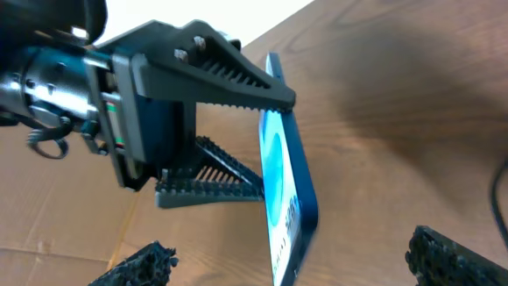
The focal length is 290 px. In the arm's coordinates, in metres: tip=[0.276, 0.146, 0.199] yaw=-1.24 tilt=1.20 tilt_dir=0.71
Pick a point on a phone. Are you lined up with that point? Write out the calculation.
Phone: pixel (291, 201)
Going straight down, the gripper lands: below the picture
Offset right in the picture ≈ -0.002 m
Offset up in the picture ≈ 0.026 m
Picture right, in the arm's axes = (cos(yaw), sin(yaw)) = (cos(-1.24), sin(-1.24)) = (0.325, -0.946)
Picture up, in the arm's axes = (-sin(yaw), cos(yaw)) = (0.946, 0.325)
Move = offset right × picture right + offset up × picture up = -0.002 × (0.325, -0.946) + 0.026 × (0.946, 0.325) = (0.024, 0.010) m
New position = tip + move = (0.276, 0.146) + (0.024, 0.010) = (0.300, 0.156) m
Distance to move = √(0.024² + 0.010²) = 0.026 m
Lined up (within 0.02 m)? 0.026 ≥ 0.02, so no
